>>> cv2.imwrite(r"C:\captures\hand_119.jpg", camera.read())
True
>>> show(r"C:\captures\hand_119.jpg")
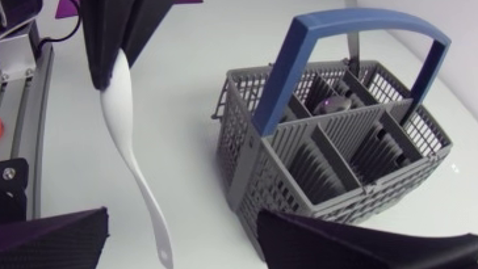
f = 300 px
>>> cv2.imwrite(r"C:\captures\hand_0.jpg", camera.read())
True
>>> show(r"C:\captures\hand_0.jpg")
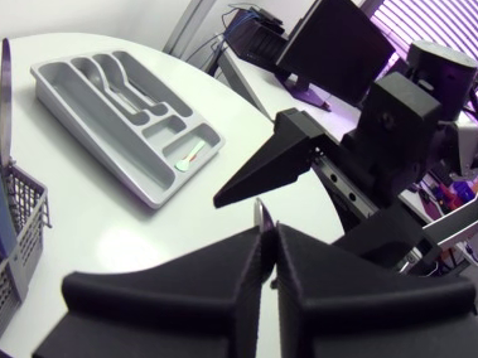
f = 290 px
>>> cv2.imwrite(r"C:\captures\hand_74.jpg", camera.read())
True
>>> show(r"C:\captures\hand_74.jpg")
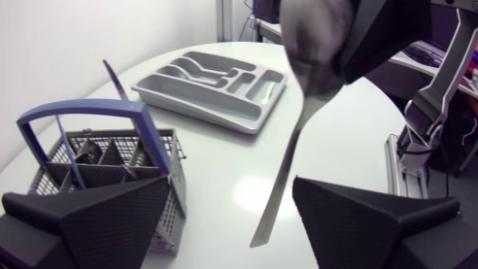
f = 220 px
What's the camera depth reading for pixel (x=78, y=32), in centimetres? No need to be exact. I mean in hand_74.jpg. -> Approximately 51 centimetres
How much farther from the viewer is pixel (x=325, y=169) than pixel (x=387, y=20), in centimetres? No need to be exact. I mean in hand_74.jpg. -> Approximately 33 centimetres
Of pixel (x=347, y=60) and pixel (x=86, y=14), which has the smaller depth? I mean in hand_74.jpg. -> Pixel (x=347, y=60)
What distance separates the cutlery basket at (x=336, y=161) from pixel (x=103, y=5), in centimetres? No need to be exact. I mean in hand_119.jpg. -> Approximately 20 centimetres
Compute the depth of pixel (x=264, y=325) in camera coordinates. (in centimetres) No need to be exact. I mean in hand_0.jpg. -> Approximately 39 centimetres
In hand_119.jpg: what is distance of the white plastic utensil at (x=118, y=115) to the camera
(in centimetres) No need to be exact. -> Approximately 11 centimetres
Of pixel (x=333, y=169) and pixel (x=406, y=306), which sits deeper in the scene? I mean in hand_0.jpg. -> Pixel (x=333, y=169)
